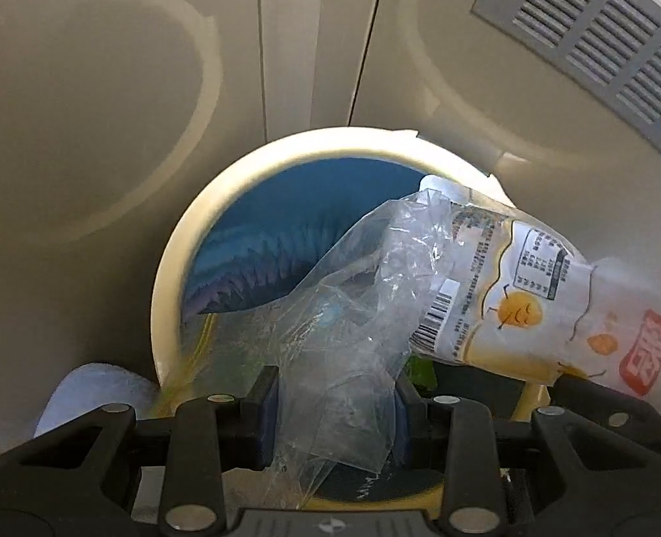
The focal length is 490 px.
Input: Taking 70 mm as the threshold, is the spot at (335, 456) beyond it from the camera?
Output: yes
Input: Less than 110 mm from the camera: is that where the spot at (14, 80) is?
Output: no
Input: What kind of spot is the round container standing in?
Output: A corner between beige panels
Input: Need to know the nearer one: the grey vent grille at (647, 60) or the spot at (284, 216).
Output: grey vent grille
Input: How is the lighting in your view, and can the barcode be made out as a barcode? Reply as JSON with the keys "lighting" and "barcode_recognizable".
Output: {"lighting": "dim and uneven", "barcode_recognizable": true}
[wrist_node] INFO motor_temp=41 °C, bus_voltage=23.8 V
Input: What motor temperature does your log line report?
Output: The log line reports a motor temperature of 41 °C.
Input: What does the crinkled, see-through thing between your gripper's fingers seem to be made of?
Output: Clear thin plastic
